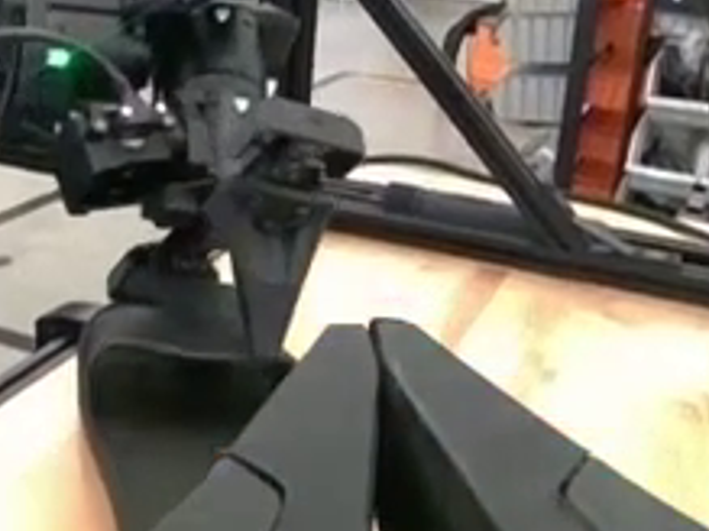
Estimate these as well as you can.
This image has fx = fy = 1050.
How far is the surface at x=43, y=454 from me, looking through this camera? 48.0 centimeters
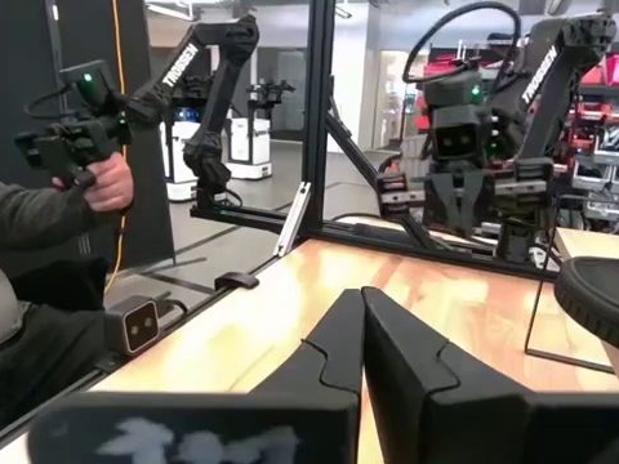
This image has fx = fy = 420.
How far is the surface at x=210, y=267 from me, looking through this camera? 277.8 centimeters
